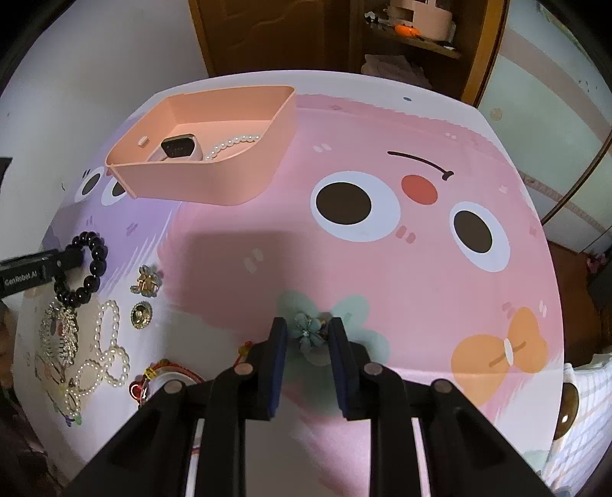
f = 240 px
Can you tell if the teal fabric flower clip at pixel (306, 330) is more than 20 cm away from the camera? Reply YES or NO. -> NO.
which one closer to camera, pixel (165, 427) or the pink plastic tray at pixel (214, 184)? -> Pixel (165, 427).
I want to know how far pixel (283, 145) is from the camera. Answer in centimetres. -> 18.4 cm.
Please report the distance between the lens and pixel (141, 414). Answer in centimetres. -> 4.6 cm.
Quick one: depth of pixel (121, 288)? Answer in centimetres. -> 14.4 cm.
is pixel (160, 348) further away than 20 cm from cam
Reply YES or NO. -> NO.
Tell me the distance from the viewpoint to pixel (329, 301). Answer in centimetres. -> 13.7 cm.
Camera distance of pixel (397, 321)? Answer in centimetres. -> 13.0 cm.
